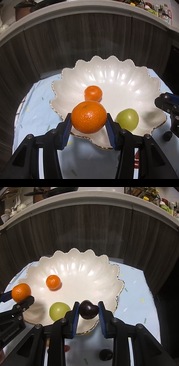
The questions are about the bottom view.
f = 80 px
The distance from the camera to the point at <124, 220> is 332 mm.
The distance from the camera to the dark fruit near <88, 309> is 98 mm.
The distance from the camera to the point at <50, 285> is 223 mm.
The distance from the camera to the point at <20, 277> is 289 mm.
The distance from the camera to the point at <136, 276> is 278 mm.
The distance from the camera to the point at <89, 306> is 100 mm.
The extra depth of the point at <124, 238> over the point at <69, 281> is 129 mm.
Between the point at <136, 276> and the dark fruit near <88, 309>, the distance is 253 mm.
